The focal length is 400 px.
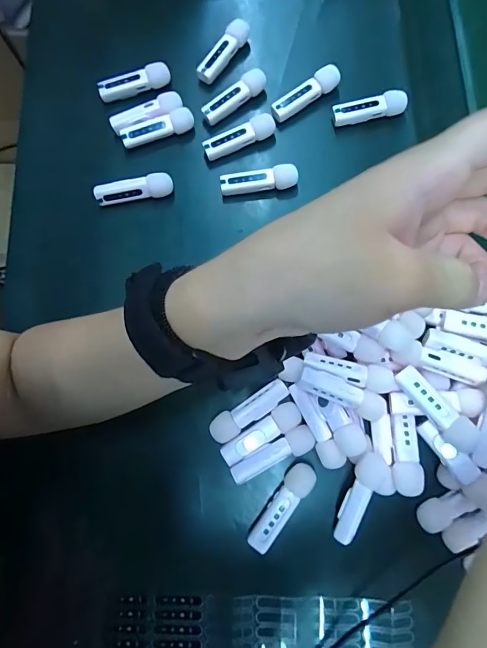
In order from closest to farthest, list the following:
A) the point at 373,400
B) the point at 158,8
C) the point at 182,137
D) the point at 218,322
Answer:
the point at 218,322 → the point at 373,400 → the point at 182,137 → the point at 158,8

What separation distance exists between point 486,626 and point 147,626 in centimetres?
22.2

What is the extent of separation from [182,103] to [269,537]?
350 mm

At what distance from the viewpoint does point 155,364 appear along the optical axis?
0.18 m

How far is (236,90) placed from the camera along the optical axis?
343mm

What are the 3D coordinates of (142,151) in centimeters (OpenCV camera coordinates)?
(-9.0, -15.5, 35.6)

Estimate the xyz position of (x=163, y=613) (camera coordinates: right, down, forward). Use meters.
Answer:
(-0.055, 0.201, 0.291)

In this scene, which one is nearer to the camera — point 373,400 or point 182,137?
point 373,400

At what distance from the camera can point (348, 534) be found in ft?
0.91

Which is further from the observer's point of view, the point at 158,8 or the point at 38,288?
the point at 158,8

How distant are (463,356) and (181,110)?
11.88 inches

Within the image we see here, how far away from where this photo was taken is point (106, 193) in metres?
0.34

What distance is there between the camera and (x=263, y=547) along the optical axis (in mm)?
282

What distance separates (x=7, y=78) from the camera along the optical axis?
534 millimetres

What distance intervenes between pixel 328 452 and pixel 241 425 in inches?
2.52

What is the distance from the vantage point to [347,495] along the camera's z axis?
0.28 metres

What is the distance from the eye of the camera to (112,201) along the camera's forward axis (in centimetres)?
33.9

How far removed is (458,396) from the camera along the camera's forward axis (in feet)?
0.90

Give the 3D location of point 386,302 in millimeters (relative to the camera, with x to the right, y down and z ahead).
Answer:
(42, -6, 117)

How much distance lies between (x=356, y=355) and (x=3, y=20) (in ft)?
1.95

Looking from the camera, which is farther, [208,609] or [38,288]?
[38,288]

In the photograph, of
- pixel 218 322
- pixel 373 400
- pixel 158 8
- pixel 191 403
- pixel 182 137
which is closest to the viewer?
pixel 218 322

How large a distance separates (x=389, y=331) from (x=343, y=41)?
31.4 centimetres
